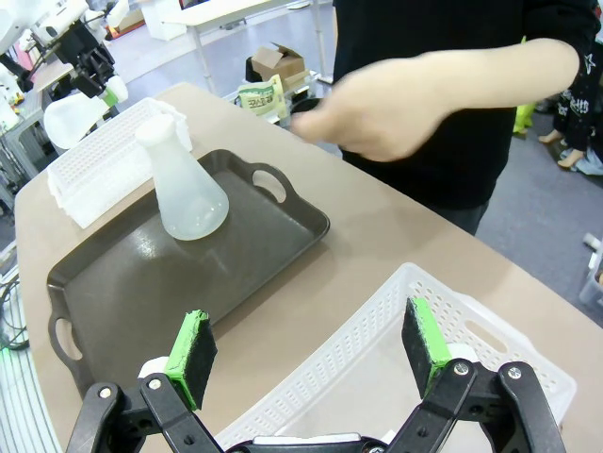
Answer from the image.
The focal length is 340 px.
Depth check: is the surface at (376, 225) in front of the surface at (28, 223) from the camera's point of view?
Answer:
yes
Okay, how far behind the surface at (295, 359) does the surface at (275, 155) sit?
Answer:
23.0 cm
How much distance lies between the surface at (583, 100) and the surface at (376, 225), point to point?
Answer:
179.3 cm
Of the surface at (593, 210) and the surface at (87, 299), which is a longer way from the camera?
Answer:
the surface at (593, 210)
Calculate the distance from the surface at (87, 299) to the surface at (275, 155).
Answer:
39.2 cm
